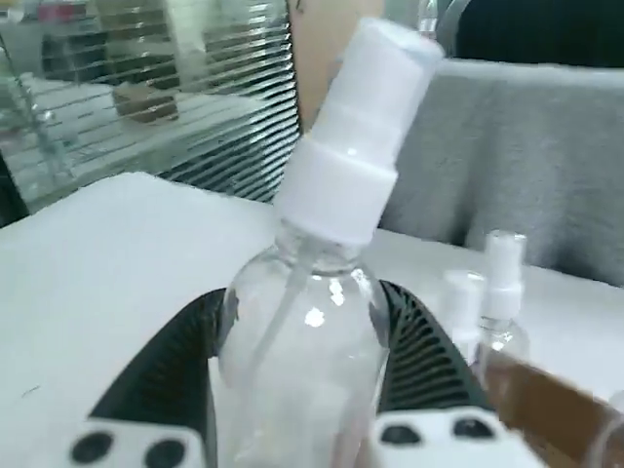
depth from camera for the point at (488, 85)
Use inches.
approx. 14.3 inches
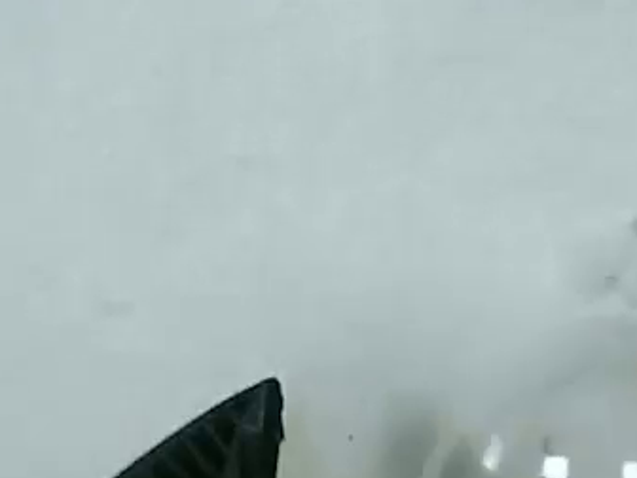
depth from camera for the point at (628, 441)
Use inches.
approx. 4.9 inches
